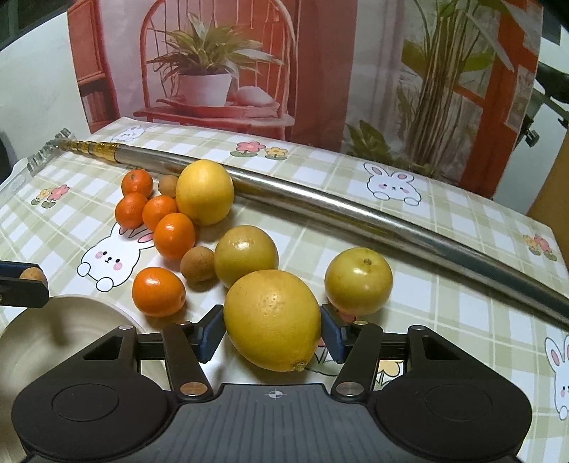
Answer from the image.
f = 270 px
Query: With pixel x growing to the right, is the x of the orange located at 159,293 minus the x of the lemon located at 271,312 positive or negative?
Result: negative
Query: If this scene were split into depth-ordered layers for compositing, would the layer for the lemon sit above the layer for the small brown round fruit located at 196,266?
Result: yes
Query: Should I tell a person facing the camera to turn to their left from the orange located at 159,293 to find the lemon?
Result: yes
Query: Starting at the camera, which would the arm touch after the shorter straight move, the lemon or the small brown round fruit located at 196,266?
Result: the lemon
